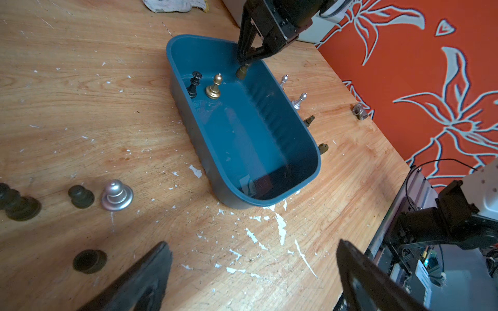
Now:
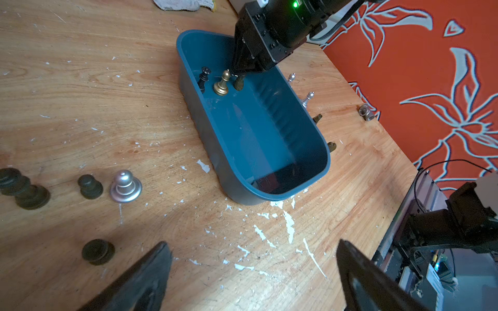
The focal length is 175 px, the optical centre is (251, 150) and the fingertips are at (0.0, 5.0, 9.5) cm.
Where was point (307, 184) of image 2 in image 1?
[299, 186]
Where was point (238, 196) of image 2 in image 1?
[230, 201]
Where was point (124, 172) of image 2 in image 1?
[114, 182]
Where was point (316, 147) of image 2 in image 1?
[307, 149]
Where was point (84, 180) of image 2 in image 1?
[74, 191]
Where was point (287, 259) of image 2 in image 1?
[278, 261]
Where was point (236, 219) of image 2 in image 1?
[228, 223]
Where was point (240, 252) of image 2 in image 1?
[232, 255]
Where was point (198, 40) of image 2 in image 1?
[189, 44]
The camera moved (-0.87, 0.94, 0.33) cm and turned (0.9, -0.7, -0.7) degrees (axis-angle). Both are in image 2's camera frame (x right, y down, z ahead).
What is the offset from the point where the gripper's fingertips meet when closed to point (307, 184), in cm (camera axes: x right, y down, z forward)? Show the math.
Same point in image 1: (299, 186)
Lens distortion: small
Without the rotation = (299, 186) rotated by (-0.9, 0.7, 0.7) degrees = (301, 190)
Disparity in x = 301 − 307 = -6 px, too small to triangulate
Depth ≈ 19.7 cm
Right of the camera ≈ 6.3 cm
Down from the camera ≈ 3.6 cm
From the fingertips = (right, down, depth) − fingertips = (6.3, 3.6, 19.7) − (0.0, 5.0, 9.5) = (6.3, -1.4, 10.2) cm
If I closed now, would that point be between the fingertips? no
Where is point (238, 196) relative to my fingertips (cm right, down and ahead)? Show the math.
Same point in image 1: (230, 201)
Lens distortion: small
Without the rotation = (230, 201) rotated by (-0.9, 0.7, 0.7) degrees = (231, 204)
Disparity in y = 204 − 196 = 8 px, too small to triangulate
Depth ≈ 19.3 cm
Right of the camera ≈ -1.4 cm
Down from the camera ≈ 4.8 cm
From the fingertips = (right, down, depth) − fingertips = (-1.4, 4.8, 19.3) − (0.0, 5.0, 9.5) = (-1.4, -0.2, 9.8) cm
If I closed now, would that point be between the fingertips? no
